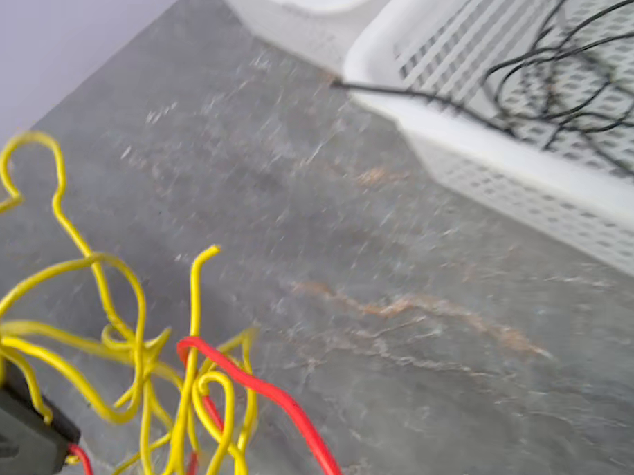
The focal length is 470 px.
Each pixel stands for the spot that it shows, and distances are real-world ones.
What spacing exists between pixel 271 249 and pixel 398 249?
0.101 m

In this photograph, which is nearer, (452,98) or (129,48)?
(452,98)

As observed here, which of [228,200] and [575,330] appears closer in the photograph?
[575,330]

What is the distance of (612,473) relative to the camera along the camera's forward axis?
8.45 inches

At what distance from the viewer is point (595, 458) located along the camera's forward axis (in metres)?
0.221

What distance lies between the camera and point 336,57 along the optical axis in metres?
0.400

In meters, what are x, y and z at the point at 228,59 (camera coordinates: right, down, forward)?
(-0.092, -0.178, 0.536)

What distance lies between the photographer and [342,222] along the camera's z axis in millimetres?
361

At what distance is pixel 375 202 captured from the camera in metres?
0.360

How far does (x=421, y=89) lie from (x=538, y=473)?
23.5 centimetres

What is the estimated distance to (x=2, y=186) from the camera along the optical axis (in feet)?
0.663

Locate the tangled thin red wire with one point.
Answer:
[305,433]

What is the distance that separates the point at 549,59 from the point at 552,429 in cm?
26.5

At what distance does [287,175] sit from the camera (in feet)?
1.340

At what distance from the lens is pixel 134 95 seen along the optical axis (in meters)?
0.559

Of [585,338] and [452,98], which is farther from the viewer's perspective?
[452,98]

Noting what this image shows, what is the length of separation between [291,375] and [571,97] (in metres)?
0.278

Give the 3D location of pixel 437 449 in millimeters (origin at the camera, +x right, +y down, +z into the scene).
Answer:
(69, 113, 249)
